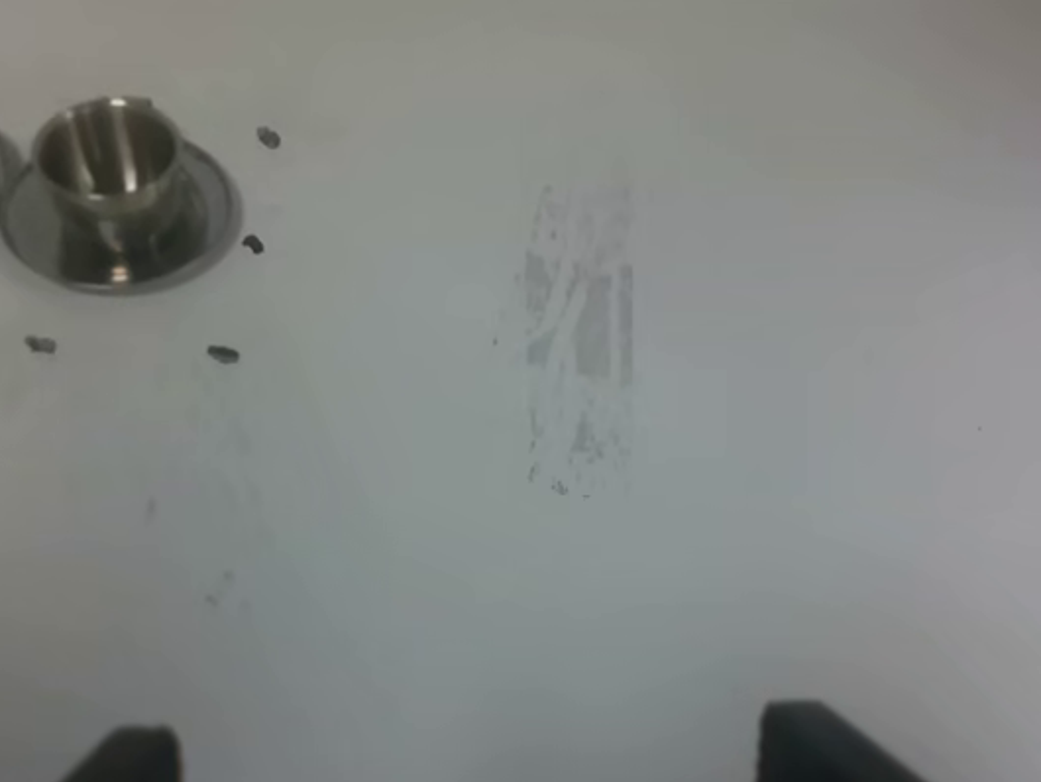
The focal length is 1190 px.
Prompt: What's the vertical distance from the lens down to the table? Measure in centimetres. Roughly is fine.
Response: 35

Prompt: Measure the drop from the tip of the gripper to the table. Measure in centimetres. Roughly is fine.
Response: 23

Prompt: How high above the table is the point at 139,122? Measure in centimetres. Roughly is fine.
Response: 4

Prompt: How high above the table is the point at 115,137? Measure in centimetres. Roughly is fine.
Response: 3

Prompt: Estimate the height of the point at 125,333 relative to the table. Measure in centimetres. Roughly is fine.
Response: 0

